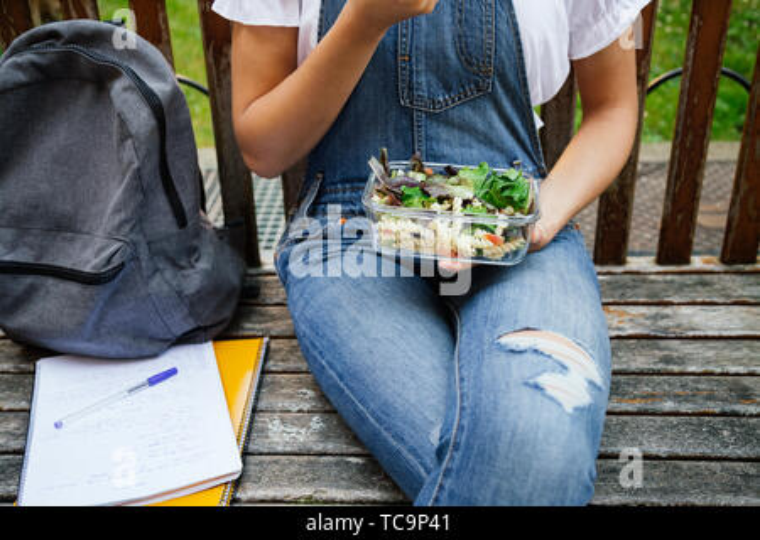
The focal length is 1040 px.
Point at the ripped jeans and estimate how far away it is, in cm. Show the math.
Pixel: (466, 372)
Opposite edges: (294, 318), (602, 415)
Size in pixels = √((602 - 294)² + (415 - 318)²) = 323 px
True size ≈ 29.6 cm
Depth = focal length × true size / size in pixels = 1040 × 29.6 / 323 = 95.3 cm
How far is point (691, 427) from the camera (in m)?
1.053
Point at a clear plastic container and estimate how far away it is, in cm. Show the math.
Pixel: (450, 228)
Opposite edges: (367, 215), (529, 238)
Size in pixels = √((529 - 367)² + (238 - 215)²) = 164 px
True size ≈ 15.0 cm
Depth = focal length × true size / size in pixels = 1040 × 15.0 / 164 = 95.1 cm
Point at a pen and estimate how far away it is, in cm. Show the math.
Pixel: (117, 397)
Opposite edges: (54, 424), (176, 370)
Size in pixels = √((176 - 54)² + (424 - 370)²) = 133 px
True size ≈ 13.9 cm
Depth = focal length × true size / size in pixels = 1040 × 13.9 / 133 = 108.7 cm
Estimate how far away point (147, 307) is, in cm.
109.8
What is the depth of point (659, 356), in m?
1.156
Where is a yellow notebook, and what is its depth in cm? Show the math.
Pixel: (238, 404)
Opposite edges: (205, 505), (250, 340)
Size in pixels = √((250 - 205)² + (505 - 340)²) = 171 px
True size ≈ 18.5 cm
Depth = focal length × true size / size in pixels = 1040 × 18.5 / 171 = 112.5 cm
